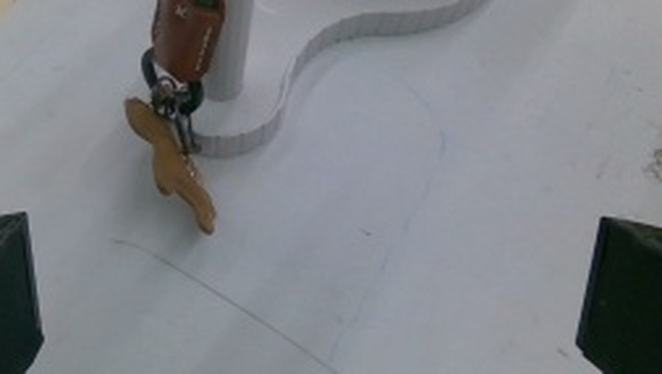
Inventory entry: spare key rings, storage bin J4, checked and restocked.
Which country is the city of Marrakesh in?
Marrakesh is in Morocco.
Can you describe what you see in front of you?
I see a flat surface with a few thin lines and marks on it. Towards the upper left, a tan charm is joined by metal and dark rings to a brown leather-like piece. Beside them are an upright cylinder and a wavy raised strip that curves away towards the top.
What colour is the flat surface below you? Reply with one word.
White
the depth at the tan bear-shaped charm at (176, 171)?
20.1 centimetres
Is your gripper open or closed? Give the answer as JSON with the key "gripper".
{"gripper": "open"}
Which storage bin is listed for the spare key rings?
Bin J4
